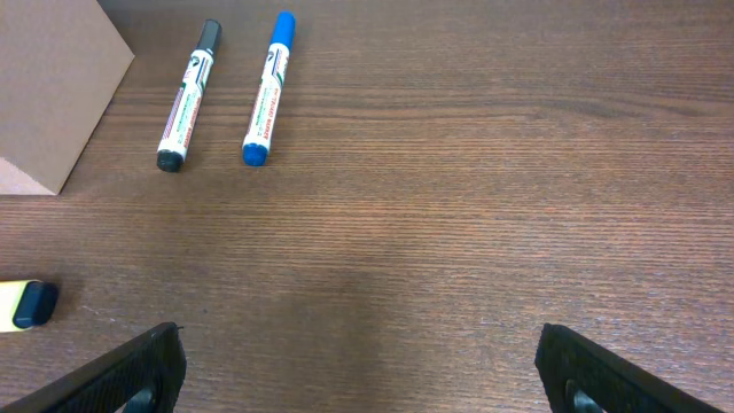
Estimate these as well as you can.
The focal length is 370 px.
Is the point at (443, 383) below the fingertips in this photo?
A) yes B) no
A

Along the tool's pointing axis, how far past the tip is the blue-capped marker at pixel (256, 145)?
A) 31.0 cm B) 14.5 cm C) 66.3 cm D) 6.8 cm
B

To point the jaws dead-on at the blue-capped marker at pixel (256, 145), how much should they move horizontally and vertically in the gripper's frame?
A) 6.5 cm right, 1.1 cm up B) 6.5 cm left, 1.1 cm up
B

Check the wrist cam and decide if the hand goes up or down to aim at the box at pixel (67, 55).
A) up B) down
A

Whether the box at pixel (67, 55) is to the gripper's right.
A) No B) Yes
A

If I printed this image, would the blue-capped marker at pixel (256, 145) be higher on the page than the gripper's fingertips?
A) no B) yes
B

